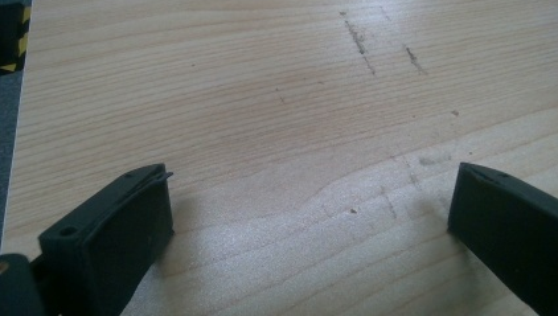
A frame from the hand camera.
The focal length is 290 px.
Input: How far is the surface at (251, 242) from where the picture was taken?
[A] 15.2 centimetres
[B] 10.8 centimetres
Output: B
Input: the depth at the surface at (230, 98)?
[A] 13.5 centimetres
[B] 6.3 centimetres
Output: A
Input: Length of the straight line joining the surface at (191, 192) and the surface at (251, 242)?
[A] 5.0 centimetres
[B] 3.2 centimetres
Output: B
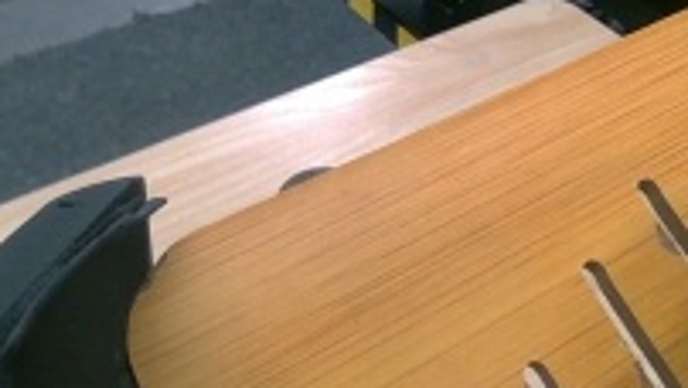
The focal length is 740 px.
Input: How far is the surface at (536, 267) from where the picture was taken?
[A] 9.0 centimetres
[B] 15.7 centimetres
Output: A
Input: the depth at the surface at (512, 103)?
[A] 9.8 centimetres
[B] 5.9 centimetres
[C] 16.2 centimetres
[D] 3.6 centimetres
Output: A
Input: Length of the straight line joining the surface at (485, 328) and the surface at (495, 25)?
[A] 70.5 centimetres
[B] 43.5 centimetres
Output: B
